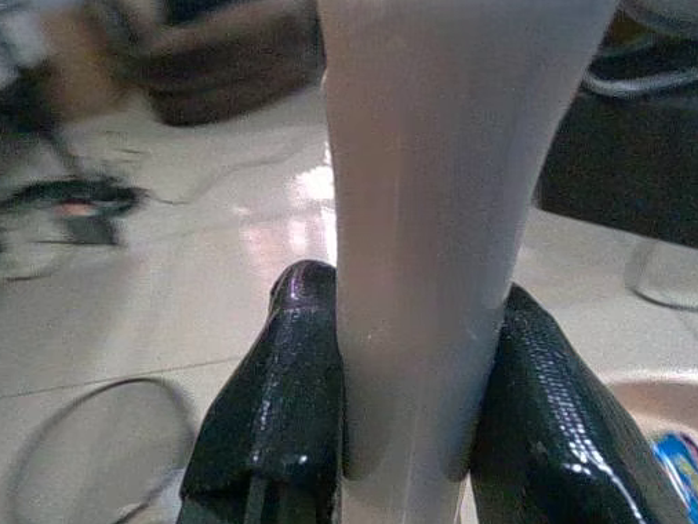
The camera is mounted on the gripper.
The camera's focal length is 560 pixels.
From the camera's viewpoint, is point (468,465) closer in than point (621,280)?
yes
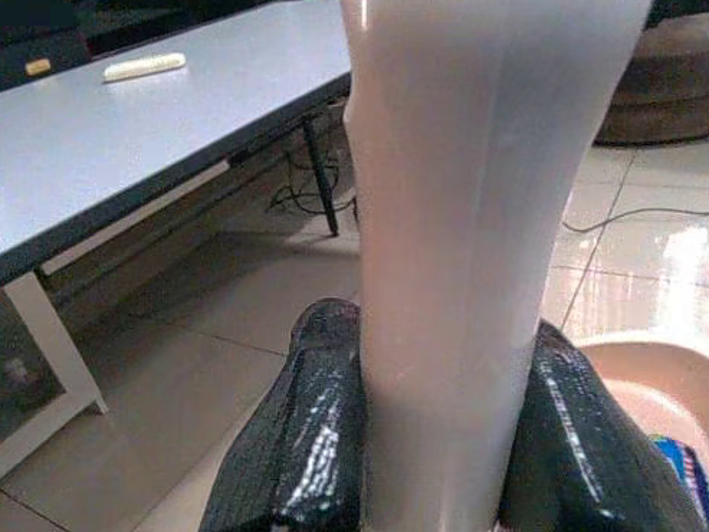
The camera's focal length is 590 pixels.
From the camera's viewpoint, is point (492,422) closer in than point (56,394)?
yes
